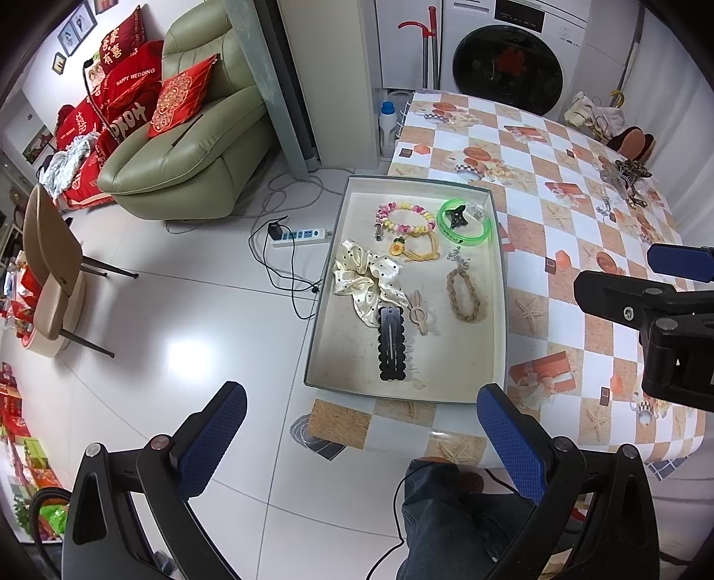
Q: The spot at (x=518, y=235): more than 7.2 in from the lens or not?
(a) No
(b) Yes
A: (b) Yes
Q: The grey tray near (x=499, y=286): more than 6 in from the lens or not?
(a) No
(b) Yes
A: (b) Yes
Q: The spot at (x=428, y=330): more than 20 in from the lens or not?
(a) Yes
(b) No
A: (b) No
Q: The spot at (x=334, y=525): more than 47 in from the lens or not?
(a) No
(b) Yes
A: (a) No
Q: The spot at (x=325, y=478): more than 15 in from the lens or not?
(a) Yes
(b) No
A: (a) Yes
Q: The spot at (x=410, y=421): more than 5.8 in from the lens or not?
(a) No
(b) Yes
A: (b) Yes
